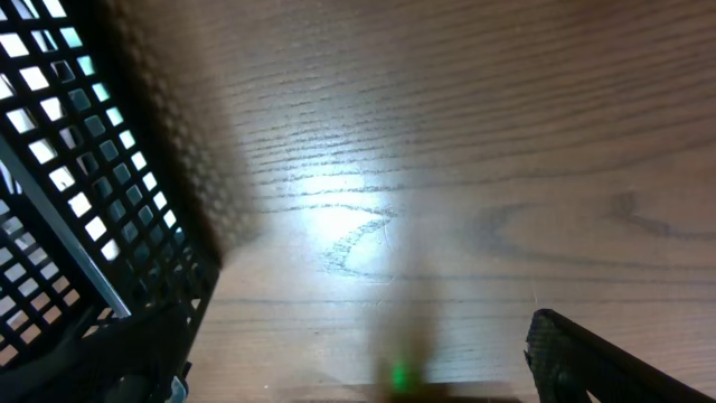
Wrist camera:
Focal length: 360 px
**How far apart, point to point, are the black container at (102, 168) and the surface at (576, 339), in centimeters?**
Approx. 18.9 cm

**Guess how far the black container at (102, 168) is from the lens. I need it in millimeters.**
Approx. 164 mm

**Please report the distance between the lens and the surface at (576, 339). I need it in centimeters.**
Approx. 7.6 cm

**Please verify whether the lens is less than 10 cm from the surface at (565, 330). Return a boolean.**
True

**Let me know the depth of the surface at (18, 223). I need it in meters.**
Approx. 0.221 m

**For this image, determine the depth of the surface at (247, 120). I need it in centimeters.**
Approx. 19.9 cm

